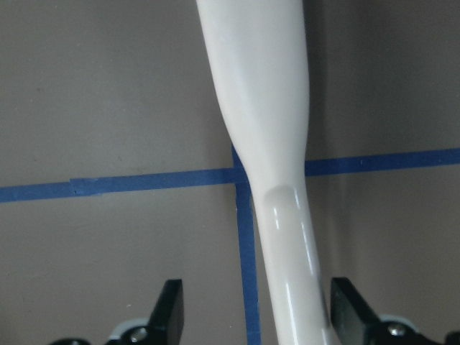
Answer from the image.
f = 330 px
Q1. Lateral offset direction of the brush @ 284,238 relative to the TCP: left or right?
A1. Right.

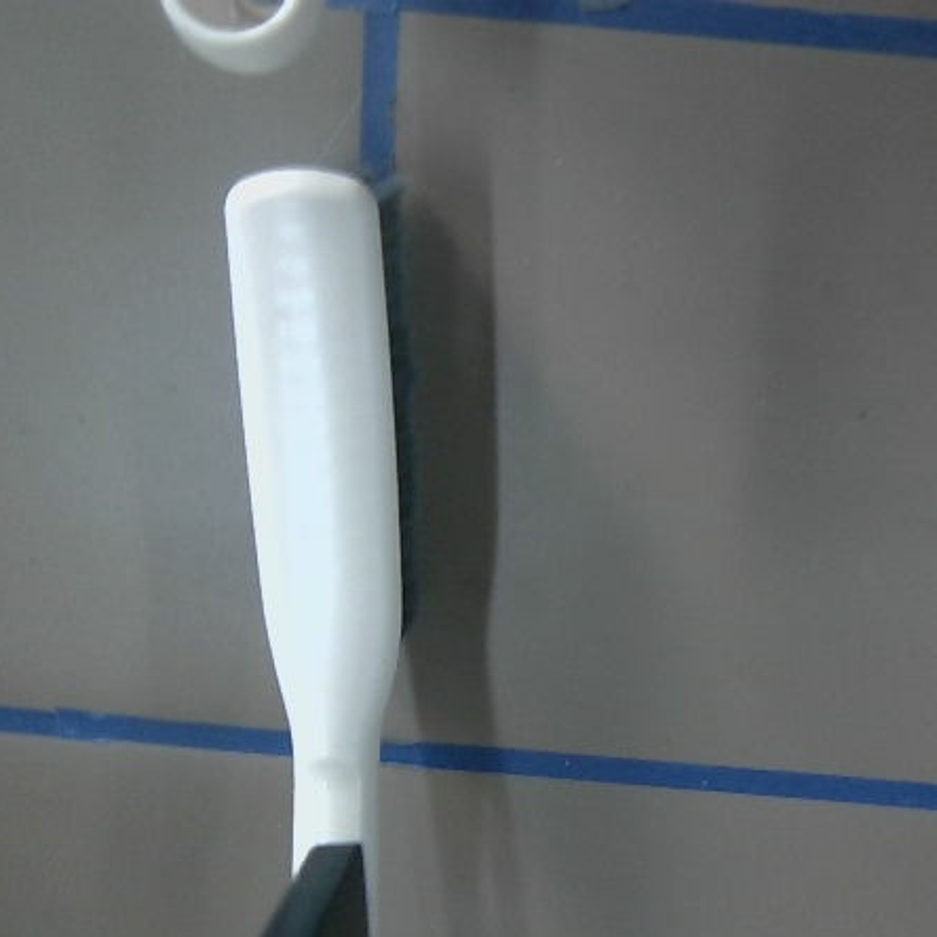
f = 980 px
Q2. Lateral offset direction of the brush @ 321,467 relative to the TCP: left or right?
A2. Left.

